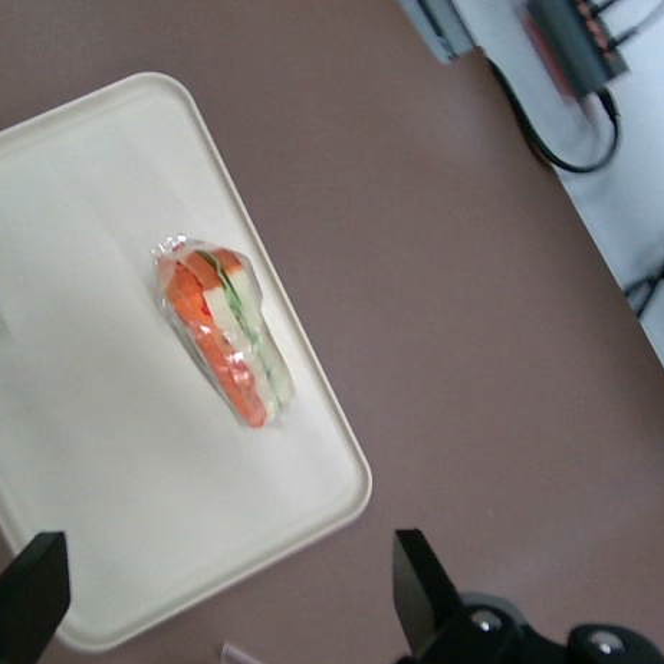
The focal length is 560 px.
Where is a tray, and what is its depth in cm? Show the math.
Pixel: (89, 430)
Edge pixels: (3, 132), (228, 584)
Size in the image = √((228 − 3)² + (584 − 132)²) = 505 px
Actual size ≈ 38.6 cm
Depth = focal length × actual size ÷ size in the image = 560 × 38.6 ÷ 505 = 42.8 cm
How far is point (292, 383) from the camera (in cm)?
43.8
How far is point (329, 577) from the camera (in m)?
0.45
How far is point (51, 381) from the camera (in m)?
0.42
